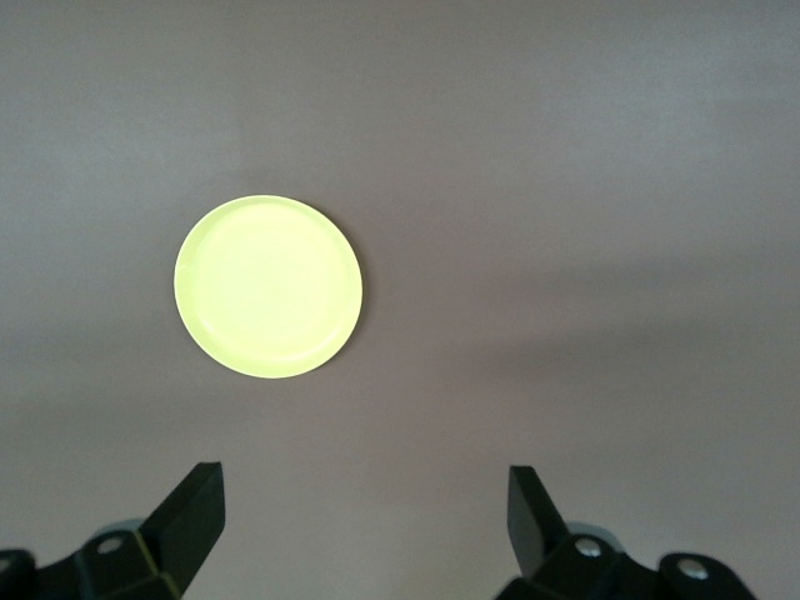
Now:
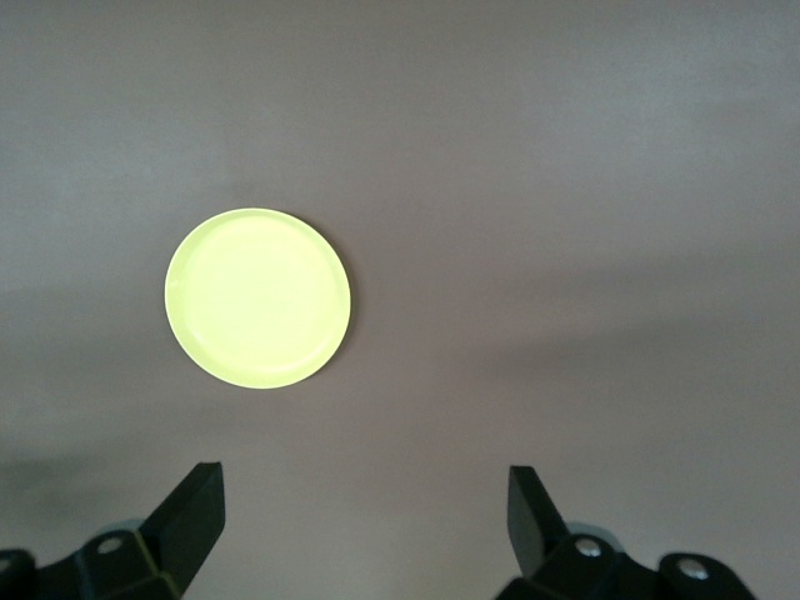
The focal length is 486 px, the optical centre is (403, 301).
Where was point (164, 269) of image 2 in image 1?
[174, 254]
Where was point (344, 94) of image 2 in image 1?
[362, 81]
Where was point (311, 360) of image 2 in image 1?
[321, 351]
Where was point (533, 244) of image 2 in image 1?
[547, 239]
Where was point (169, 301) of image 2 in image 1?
[178, 287]
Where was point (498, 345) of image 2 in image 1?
[508, 340]
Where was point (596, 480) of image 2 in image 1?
[602, 478]
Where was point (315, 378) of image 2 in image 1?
[324, 369]
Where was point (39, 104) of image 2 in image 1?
[50, 82]
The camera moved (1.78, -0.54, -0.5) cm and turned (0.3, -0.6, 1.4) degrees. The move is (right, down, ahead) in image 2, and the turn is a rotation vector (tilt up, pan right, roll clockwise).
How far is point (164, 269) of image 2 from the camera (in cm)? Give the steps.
In image 1: (174, 254)
Lens distortion: small
Corrected for the turn = (174, 254) rotated by (-0.3, 0.6, -1.4) degrees = (179, 262)
Shift in x = 179 - 164 = 15 px
Pixels from centre = 179 - 403 = -224 px
Depth = (focal length * move right - pixels from centre * move ahead) / shift = (486 * 1.78 - (-224) * (-0.5)) / 15 = (865.08 - 112) / 15 = 753.08 / 15 = 50.2 cm
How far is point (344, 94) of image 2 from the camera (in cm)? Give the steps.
In image 1: (362, 81)
Lens distortion: small
Corrected for the turn = (362, 81) rotated by (-0.3, 0.6, -1.4) degrees = (362, 85)
Shift in x = 362 - 344 = 18 px
Pixels from centre = 362 - 403 = -41 px
Depth = (focal length * move right - pixels from centre * move ahead) / shift = (486 * 1.78 - (-41) * (-0.5)) / 18 = (865.08 - 20.5) / 18 = 844.58 / 18 = 46.9 cm
